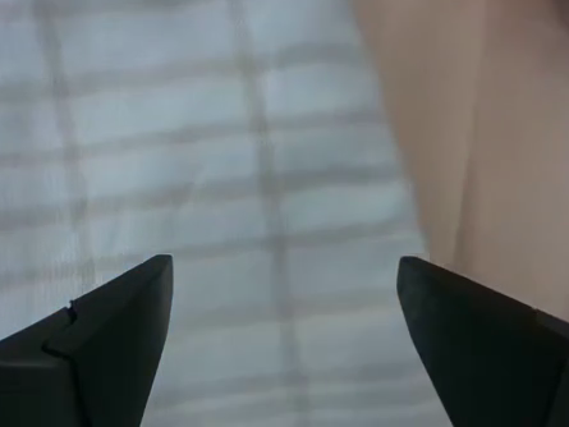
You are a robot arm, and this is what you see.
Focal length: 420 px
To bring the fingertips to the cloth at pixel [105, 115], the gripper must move 0.056 m to the left, 0.036 m up and 0.037 m forward.
